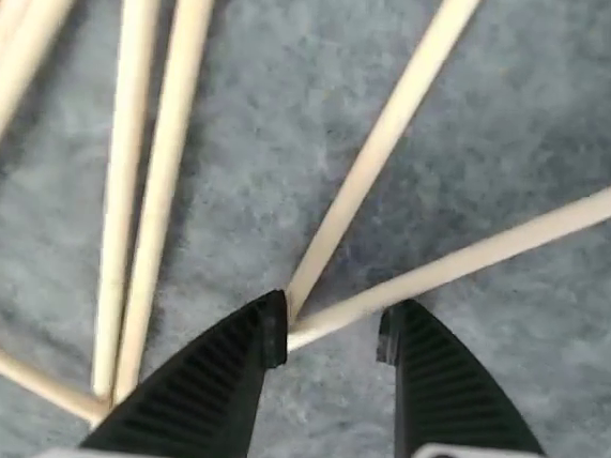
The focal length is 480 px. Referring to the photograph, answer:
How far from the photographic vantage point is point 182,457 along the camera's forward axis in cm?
8.0

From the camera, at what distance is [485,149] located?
103 mm

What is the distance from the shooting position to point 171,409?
0.090m

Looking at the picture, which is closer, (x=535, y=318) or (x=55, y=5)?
(x=55, y=5)

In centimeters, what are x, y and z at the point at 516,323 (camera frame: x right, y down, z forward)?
(5.6, 2.5, 12.5)

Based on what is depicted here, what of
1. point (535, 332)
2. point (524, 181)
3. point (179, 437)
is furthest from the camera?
point (535, 332)

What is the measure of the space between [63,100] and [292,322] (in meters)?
0.077

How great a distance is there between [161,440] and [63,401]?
9.1cm

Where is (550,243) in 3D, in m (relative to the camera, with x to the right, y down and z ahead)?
(0.058, 0.003, 0.112)

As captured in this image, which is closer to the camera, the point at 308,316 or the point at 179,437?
the point at 179,437

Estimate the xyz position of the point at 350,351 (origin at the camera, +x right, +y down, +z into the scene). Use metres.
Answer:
(0.013, 0.035, 0.137)

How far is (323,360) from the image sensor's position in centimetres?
14.0

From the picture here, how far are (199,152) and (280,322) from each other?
0.147ft

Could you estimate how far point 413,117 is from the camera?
0.333ft

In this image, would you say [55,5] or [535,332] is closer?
[55,5]

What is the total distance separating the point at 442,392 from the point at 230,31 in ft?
0.270

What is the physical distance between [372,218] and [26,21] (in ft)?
0.272

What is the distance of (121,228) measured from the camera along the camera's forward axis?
0.399ft

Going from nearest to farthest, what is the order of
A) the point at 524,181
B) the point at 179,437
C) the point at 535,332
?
the point at 179,437 < the point at 524,181 < the point at 535,332

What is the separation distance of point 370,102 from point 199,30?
37 millimetres

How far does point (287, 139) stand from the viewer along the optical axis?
0.107 metres

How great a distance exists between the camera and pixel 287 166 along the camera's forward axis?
0.363 feet

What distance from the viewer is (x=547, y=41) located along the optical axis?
0.300 feet
